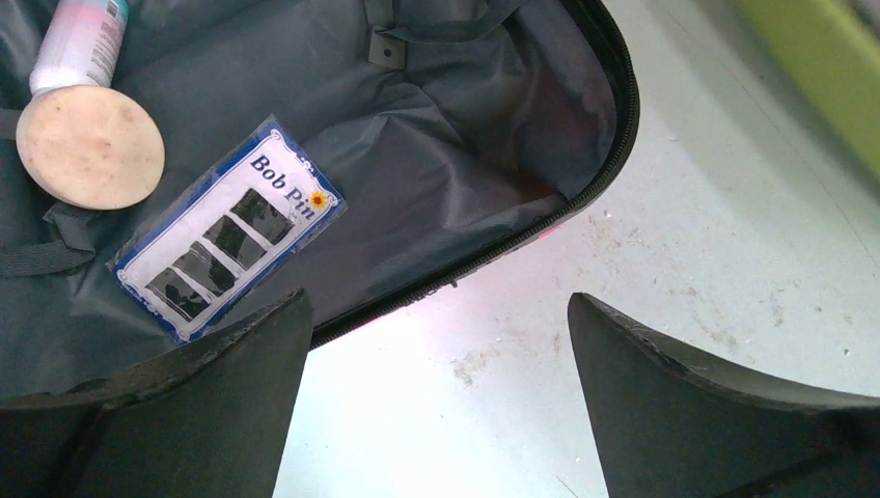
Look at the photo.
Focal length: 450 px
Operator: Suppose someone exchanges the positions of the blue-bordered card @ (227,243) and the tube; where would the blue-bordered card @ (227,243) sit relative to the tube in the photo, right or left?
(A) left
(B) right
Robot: (A) left
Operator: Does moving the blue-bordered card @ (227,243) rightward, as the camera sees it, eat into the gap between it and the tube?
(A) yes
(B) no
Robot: (B) no
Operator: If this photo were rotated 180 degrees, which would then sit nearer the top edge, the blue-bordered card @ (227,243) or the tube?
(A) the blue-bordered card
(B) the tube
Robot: (A) the blue-bordered card
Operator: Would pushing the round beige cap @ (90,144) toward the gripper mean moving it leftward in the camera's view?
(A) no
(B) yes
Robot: (A) no
